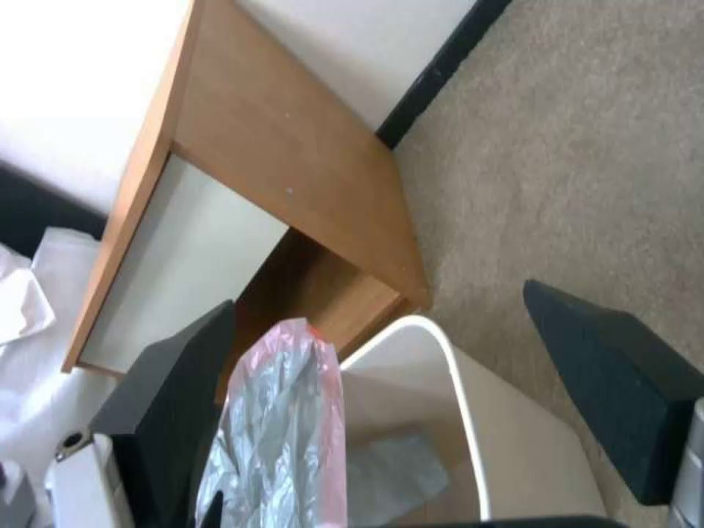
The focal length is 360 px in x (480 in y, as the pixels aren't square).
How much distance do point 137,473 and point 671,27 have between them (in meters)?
0.62

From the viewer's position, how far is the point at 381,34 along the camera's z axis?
2.147 ft

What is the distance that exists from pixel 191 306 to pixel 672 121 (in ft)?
2.09

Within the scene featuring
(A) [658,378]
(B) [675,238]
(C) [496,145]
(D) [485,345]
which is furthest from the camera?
(C) [496,145]

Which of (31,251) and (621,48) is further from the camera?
(31,251)

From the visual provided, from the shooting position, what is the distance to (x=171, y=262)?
0.45 metres

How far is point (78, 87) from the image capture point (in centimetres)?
63.5

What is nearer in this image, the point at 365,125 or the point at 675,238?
the point at 675,238

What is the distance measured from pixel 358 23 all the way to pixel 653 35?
1.409ft

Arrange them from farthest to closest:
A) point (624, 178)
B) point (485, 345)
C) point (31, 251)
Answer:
point (31, 251) > point (485, 345) > point (624, 178)

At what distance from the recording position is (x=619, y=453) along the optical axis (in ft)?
0.27

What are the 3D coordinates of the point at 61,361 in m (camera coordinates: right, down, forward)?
(-0.496, 0.124, 0.603)

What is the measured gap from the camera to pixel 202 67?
1.447ft

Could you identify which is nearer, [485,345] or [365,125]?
[485,345]

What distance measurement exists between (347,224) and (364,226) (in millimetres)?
42

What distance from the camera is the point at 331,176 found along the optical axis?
55.3 centimetres

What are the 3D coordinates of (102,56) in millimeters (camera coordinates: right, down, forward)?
(-430, -268, 609)

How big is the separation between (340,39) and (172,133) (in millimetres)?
393

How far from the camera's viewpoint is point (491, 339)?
1.699 feet

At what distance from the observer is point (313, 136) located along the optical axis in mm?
570

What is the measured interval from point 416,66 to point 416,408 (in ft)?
1.71

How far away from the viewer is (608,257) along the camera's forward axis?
43.2 cm

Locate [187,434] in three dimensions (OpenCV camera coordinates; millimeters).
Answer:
(-44, 34, 94)
